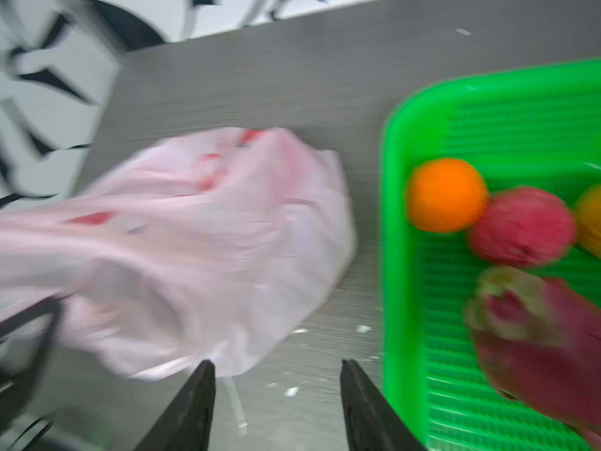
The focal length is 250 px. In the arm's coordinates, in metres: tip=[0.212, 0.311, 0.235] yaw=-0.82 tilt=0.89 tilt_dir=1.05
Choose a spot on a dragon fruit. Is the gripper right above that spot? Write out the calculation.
Dragon fruit: at (562, 359)
Going straight down, the gripper lands at: (350, 347)
Error right in the image ≈ 0.149 m
Error up in the image ≈ 0.001 m
Image right, in the arm's axes = (cos(yaw), sin(yaw)) = (cos(-0.82), sin(-0.82)) = (0.682, -0.731)
Image up, in the arm's axes = (-sin(yaw), cos(yaw)) = (0.731, 0.682)
Move = error right × image right + error up × image up = 0.149 × (0.682, -0.731) + 0.001 × (0.731, 0.682) = (0.102, -0.108) m
Goal = tip + move = (0.212, 0.311) + (0.102, -0.108) = (0.314, 0.203) m
Length of the move = √(0.102² + (-0.108)²) = 0.149 m
Lined up (within 0.02 m)? 0.149 ≥ 0.02, so no
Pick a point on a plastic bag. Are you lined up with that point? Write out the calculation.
Plastic bag: at (254, 248)
Going straight down, the gripper lands at: (350, 347)
Error right in the image ≈ -0.062 m
Error up in the image ≈ 0.079 m
Image right, in the arm's axes = (cos(yaw), sin(yaw)) = (cos(-0.82), sin(-0.82)) = (0.682, -0.731)
Image up, in the arm's axes = (-sin(yaw), cos(yaw)) = (0.731, 0.682)
Move = error right × image right + error up × image up = -0.062 × (0.682, -0.731) + 0.079 × (0.731, 0.682) = (0.015, 0.099) m
Goal = tip + move = (0.212, 0.311) + (0.015, 0.099) = (0.227, 0.410) m
Length of the move = √(0.015² + 0.099²) = 0.100 m
Lined up (within 0.02 m)? 0.100 ≥ 0.02, so no
